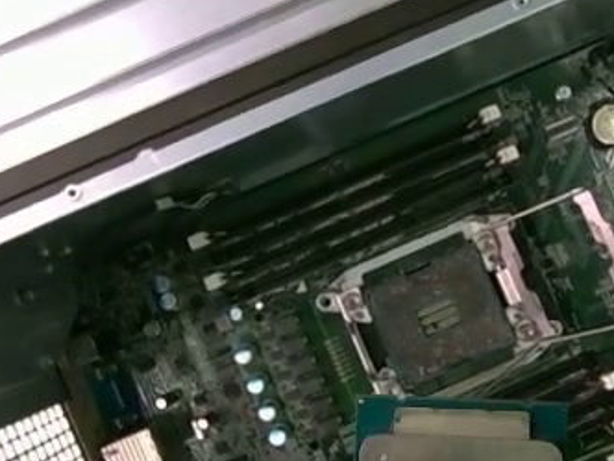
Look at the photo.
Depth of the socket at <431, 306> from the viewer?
It's roughly 34.7 cm from the lens.
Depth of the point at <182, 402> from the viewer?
It's roughly 36.3 cm from the lens.
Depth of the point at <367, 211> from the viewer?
It's roughly 35.2 cm from the lens.
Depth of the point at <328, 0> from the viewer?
It's roughly 38.1 cm from the lens.
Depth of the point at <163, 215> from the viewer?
It's roughly 33.9 cm from the lens.
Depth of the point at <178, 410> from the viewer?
It's roughly 36.3 cm from the lens.
